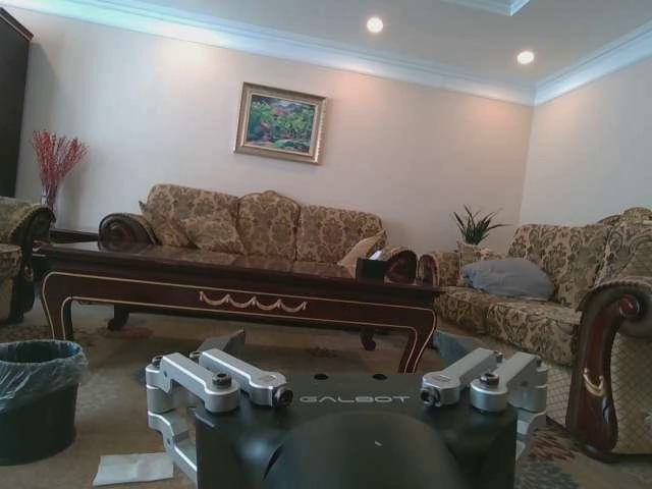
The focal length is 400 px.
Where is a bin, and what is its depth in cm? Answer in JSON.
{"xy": [37, 397], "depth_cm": 103.1}
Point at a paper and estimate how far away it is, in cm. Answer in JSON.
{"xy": [131, 468], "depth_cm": 106.8}
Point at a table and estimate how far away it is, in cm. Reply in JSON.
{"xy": [235, 291], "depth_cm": 171.9}
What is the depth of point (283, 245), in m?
3.53
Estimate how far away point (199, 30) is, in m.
3.66
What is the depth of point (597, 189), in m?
3.32
